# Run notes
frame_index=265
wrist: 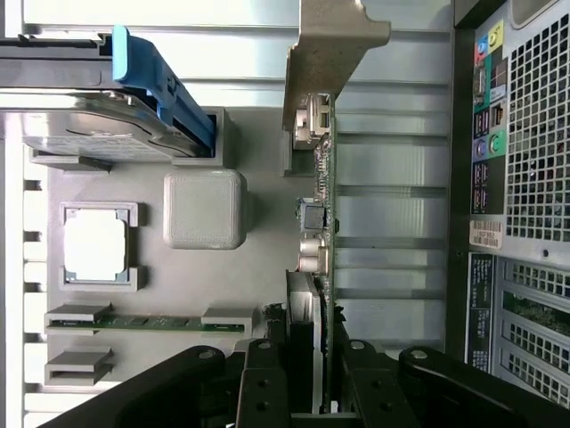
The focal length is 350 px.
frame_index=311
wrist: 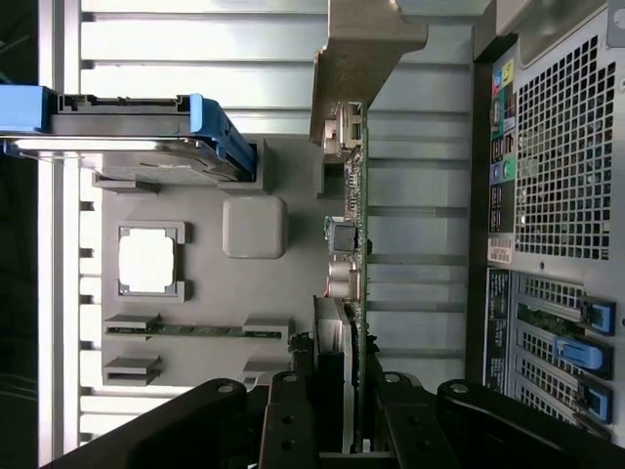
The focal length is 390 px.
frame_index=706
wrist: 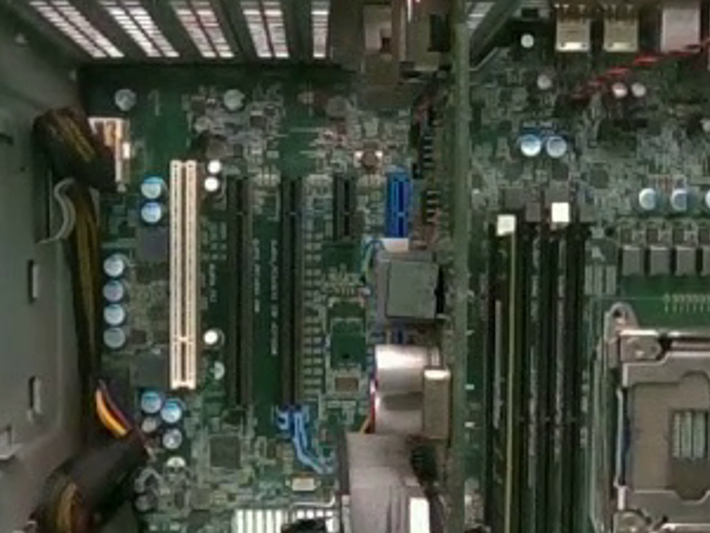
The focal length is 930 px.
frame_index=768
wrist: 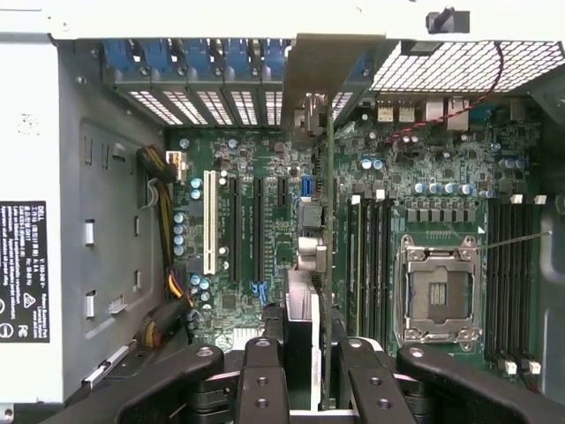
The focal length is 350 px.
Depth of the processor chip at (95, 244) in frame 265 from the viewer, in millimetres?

249mm

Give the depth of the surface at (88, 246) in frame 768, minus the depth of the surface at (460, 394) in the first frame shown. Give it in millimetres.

93mm

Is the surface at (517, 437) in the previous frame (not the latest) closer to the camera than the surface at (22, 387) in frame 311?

yes

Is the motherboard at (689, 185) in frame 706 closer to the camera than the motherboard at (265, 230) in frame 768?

no

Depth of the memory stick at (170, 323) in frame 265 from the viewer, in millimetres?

252mm

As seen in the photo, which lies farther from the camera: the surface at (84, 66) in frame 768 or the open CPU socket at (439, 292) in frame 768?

the open CPU socket at (439, 292) in frame 768

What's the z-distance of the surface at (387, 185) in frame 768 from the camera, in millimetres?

301mm

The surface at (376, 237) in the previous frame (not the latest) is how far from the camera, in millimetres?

361mm

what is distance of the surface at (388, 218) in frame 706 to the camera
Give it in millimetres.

356mm

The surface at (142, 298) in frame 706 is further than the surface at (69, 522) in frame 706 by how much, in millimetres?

67mm

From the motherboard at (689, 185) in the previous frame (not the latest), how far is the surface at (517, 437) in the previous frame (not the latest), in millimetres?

119mm

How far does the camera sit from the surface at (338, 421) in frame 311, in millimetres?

118mm

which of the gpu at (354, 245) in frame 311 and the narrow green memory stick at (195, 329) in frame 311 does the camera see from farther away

the narrow green memory stick

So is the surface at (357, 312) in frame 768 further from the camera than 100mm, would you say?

yes

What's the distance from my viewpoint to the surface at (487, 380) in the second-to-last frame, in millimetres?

363mm

